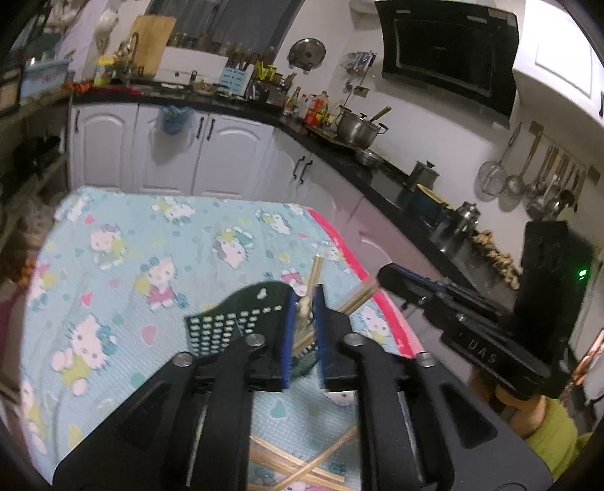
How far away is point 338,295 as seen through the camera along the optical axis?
0.509 m

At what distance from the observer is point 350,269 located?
1.971ft

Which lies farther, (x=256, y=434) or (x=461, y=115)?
(x=461, y=115)

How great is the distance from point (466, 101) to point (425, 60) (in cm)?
31.4

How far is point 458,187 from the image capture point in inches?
37.20

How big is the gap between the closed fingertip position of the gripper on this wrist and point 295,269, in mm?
396

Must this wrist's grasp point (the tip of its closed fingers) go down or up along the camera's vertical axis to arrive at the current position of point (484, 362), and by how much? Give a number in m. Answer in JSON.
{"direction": "down", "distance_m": 0.024}

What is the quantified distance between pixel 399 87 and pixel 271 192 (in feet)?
3.575

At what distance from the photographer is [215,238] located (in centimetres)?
49.7

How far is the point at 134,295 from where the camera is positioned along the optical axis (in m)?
0.306

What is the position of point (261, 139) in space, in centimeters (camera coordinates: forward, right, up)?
(130.0, -24.4, 61.0)

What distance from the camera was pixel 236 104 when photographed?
1256 mm

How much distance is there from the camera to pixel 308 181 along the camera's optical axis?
1.038 meters

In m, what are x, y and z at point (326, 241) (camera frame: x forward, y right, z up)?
(0.665, 0.070, -0.003)

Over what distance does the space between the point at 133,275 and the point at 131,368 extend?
17.5cm

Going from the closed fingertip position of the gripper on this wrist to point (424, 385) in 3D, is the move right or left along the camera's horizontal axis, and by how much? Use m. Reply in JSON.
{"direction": "right", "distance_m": 0.036}

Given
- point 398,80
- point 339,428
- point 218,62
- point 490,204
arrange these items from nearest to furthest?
point 339,428 → point 490,204 → point 398,80 → point 218,62

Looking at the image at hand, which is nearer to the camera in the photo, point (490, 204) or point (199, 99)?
point (490, 204)

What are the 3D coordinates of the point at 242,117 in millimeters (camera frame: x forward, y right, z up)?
(1165, -340, 703)

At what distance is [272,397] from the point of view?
10.98 inches

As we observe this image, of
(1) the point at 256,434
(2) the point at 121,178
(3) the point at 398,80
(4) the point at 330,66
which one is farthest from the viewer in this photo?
(4) the point at 330,66

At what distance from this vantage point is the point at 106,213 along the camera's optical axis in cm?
39.3

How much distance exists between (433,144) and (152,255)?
52.01 inches

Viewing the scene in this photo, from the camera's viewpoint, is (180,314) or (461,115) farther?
(461,115)

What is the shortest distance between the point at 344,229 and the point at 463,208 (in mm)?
490

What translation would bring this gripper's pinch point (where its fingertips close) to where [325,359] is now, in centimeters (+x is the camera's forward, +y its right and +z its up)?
(-6.1, 0.8, -0.4)

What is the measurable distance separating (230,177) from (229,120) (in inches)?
14.82
